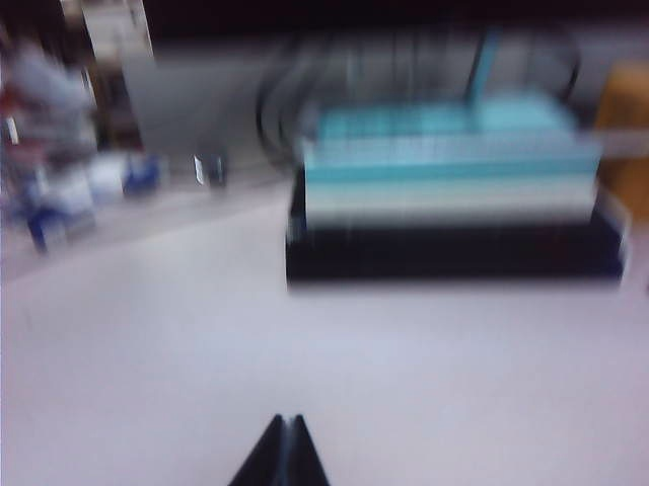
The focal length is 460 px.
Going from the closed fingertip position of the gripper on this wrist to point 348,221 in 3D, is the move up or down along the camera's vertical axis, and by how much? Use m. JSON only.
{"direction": "up", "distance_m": 0.056}

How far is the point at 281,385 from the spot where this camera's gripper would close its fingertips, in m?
0.243

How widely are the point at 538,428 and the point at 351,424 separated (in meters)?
0.117

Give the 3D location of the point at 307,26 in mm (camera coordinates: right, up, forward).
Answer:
(-20, 187, 402)

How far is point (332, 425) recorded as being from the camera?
299 millimetres

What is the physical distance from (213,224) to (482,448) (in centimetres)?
36.9

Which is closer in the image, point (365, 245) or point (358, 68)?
point (365, 245)

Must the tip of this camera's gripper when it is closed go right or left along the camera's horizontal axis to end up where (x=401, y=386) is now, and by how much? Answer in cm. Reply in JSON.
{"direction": "right", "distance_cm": 5.8}

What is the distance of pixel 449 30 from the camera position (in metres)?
0.401

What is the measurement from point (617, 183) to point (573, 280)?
0.424ft

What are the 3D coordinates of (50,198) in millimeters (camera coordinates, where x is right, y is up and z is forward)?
(-336, 51, 556)

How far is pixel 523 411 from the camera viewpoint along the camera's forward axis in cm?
30.0

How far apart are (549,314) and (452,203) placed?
0.122 m

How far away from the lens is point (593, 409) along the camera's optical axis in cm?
29.9

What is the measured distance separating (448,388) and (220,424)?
6.13 inches

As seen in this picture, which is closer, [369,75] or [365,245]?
[365,245]

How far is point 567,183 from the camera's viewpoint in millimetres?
404

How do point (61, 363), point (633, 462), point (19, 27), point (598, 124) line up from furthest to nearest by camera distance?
point (19, 27) > point (598, 124) > point (61, 363) > point (633, 462)

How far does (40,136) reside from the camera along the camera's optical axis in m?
0.669

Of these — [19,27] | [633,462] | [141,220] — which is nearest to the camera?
[633,462]

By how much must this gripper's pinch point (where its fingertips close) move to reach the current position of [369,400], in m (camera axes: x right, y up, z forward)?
(0.036, -0.071, 0.218)

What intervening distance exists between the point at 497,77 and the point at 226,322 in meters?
0.442

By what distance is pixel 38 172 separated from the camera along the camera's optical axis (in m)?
0.666

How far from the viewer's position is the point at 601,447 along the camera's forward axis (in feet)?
0.909

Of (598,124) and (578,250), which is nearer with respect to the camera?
(578,250)

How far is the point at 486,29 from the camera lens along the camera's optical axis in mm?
400

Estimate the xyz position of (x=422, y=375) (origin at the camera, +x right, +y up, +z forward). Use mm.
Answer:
(66, -96, 330)
